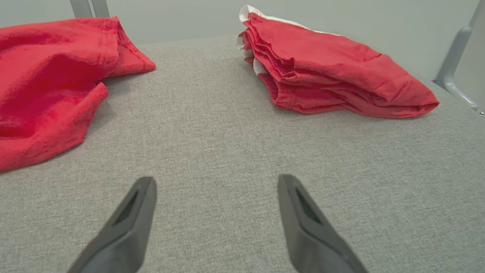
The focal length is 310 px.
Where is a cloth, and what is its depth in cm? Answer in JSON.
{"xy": [322, 72], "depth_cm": 26.3}
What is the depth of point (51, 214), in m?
0.22
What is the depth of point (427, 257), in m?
0.20
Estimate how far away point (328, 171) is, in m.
0.25
